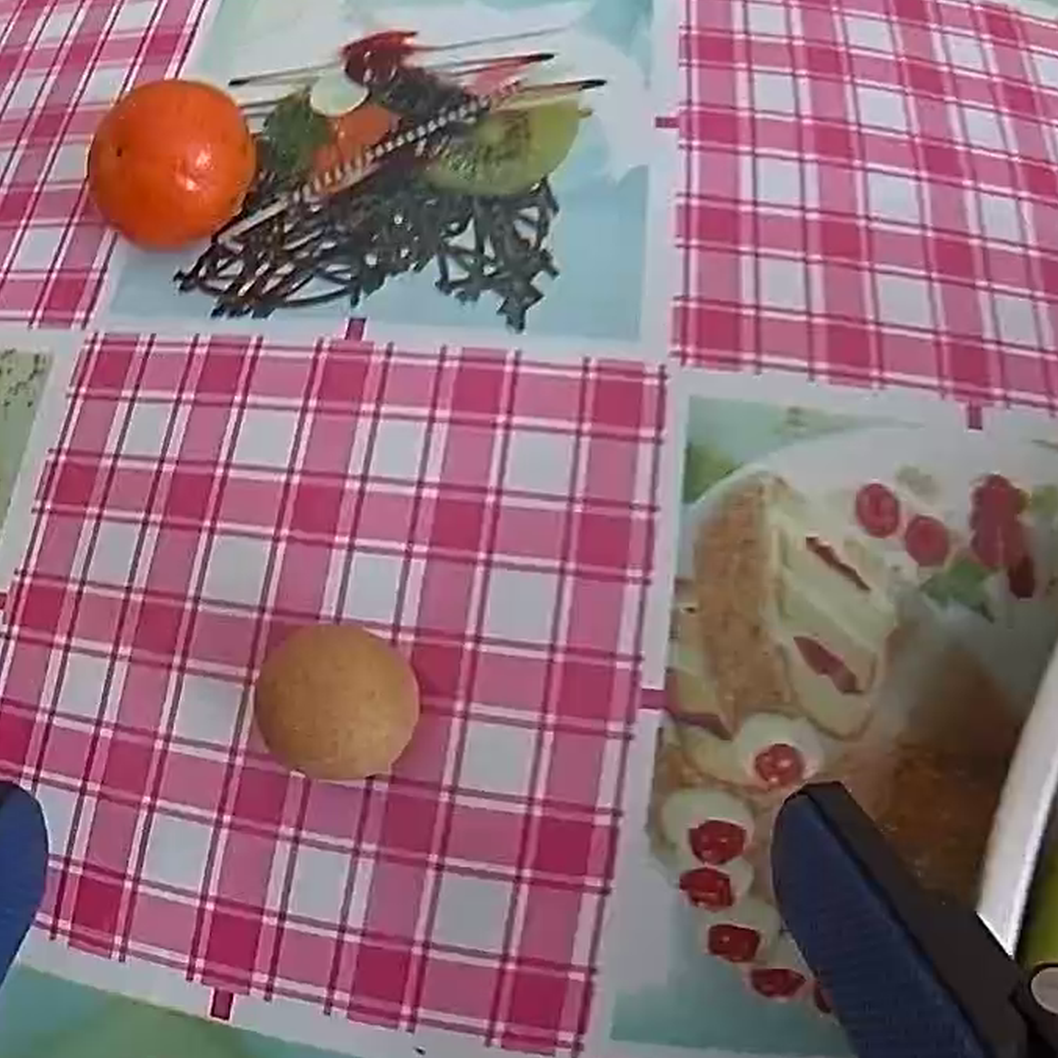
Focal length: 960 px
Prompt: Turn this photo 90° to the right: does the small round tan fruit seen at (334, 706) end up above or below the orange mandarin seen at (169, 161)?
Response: below

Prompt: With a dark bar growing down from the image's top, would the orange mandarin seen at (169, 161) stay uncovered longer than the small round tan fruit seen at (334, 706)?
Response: no

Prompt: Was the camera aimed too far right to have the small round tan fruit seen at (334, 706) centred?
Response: yes

